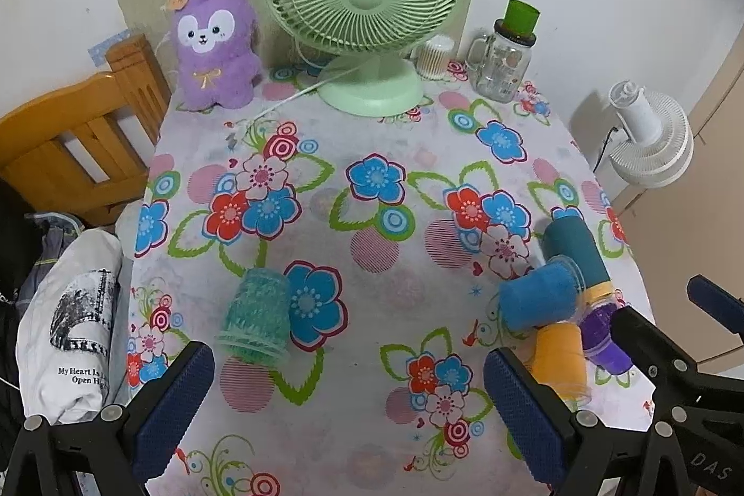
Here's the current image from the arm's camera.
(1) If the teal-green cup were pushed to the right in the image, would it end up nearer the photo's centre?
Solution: Yes.
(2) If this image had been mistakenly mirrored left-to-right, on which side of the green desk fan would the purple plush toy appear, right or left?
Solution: Right.
